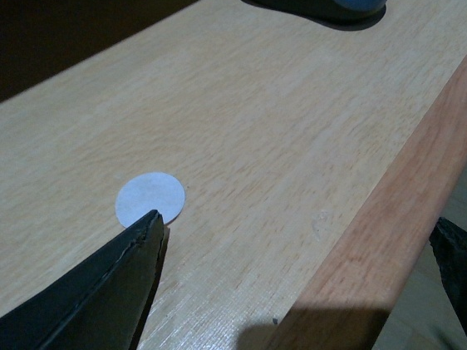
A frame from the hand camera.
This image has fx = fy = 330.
the white round sticker forward offset from the gripper tips along the approach axis	1.6 centimeters
end effector lateral offset to the white round sticker	Left 4.9 centimeters
